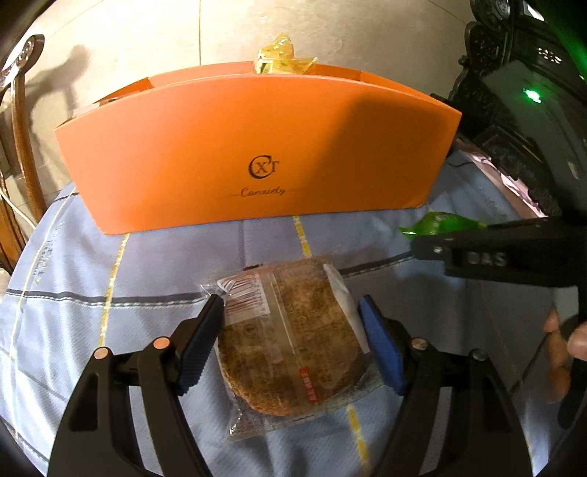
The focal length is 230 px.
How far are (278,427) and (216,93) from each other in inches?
7.04

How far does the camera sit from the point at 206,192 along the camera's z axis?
15.6cm

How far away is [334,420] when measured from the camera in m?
0.092

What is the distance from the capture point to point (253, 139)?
0.435 ft

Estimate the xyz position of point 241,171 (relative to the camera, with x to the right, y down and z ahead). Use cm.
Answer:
(-3.4, -4.9, 14.9)

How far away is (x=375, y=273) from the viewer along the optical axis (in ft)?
0.517

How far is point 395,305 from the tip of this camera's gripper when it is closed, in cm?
7.4

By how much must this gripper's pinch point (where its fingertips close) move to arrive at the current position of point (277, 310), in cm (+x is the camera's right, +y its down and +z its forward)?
(-0.6, -0.2, -2.6)

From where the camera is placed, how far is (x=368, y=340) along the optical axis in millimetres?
93

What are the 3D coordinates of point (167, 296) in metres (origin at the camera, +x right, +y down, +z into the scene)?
(-0.084, 0.037, 0.135)

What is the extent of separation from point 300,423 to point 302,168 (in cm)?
16.1

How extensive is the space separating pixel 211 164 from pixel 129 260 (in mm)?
104

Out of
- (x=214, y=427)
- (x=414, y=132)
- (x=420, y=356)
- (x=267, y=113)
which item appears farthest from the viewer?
(x=414, y=132)

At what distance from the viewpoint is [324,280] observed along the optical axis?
0.388 ft

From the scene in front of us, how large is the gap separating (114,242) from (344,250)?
202mm

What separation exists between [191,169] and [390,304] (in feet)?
0.541

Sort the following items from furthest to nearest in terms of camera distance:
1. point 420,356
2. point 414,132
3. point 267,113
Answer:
1. point 414,132
2. point 267,113
3. point 420,356

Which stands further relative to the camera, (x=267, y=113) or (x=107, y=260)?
(x=107, y=260)

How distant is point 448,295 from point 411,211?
0.098 meters

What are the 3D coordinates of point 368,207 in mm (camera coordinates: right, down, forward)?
(72, -33, 200)

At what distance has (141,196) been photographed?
0.470 ft

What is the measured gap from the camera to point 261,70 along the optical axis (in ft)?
0.519

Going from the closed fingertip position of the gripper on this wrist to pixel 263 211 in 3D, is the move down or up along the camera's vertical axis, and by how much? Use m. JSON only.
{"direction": "up", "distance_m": 0.060}

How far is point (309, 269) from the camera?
0.122 metres

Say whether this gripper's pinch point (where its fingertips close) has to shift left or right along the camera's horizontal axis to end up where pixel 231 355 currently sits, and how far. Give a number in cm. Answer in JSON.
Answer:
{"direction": "left", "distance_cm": 2.7}

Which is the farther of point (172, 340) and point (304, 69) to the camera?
point (304, 69)

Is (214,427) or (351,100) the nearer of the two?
(214,427)
